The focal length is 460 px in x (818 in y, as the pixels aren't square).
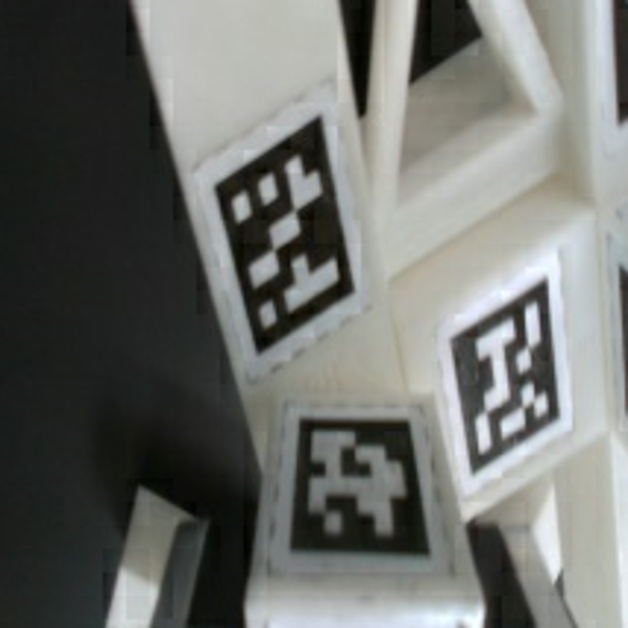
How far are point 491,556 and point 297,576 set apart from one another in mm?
34

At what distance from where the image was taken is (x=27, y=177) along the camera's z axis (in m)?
0.173

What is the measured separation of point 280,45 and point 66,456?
0.174m

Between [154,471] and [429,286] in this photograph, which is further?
[154,471]

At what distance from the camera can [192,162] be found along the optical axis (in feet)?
0.245

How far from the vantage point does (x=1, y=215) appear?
0.176m

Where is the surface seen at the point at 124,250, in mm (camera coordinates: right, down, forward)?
(-74, -14, 183)

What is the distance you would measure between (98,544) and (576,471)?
0.194 m

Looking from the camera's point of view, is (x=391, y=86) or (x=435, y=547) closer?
(x=435, y=547)

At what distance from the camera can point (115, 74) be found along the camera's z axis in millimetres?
167

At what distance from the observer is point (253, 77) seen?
0.072 m

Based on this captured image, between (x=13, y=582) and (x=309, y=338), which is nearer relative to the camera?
(x=309, y=338)

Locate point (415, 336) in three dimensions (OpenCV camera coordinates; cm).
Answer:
(1.9, 0.2, 8.6)

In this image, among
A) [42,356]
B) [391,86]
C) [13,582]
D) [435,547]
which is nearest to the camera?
[435,547]

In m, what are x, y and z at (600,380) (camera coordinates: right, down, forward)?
(0.057, 0.007, 0.092)

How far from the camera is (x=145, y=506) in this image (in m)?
0.201

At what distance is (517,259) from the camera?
0.086 m

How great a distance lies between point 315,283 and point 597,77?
0.170ft

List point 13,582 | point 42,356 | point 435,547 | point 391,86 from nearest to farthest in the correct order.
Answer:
point 435,547, point 391,86, point 42,356, point 13,582

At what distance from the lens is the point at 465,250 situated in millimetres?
89

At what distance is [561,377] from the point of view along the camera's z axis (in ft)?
0.301

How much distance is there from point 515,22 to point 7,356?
0.641ft

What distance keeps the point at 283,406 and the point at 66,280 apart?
0.446 ft
